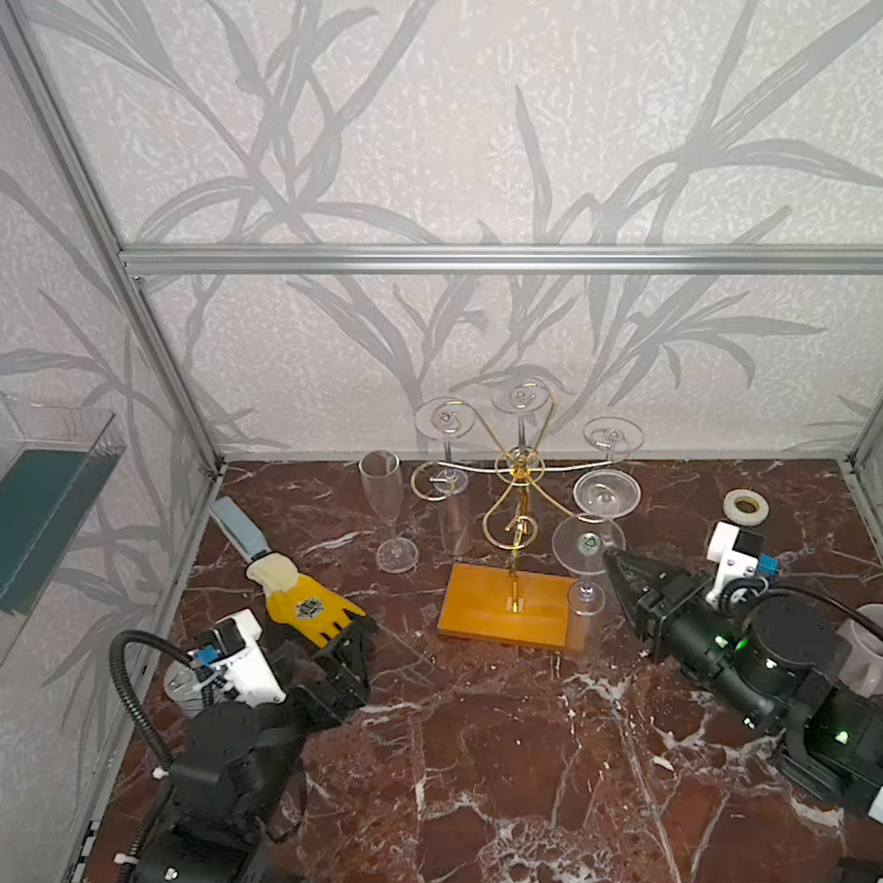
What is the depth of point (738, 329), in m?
1.090
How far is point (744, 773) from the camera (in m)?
0.879
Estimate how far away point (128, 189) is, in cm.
90.2
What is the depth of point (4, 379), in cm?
77.8
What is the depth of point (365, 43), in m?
0.788
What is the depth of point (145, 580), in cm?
107.4
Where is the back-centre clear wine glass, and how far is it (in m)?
(520, 396), 0.827 m
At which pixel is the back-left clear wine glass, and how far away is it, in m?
(446, 420), 0.801 m
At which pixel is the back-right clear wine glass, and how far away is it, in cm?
(616, 438), 80.2 cm
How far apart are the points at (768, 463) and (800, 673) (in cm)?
82.2
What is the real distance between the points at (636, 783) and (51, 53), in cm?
111.6
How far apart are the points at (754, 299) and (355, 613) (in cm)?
77.3
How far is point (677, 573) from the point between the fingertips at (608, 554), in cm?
7.5
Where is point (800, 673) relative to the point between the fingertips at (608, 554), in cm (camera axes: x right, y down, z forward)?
11.3, 7.6, -17.2
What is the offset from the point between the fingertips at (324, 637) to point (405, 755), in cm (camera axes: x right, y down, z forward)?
6.2, 18.4, 16.3
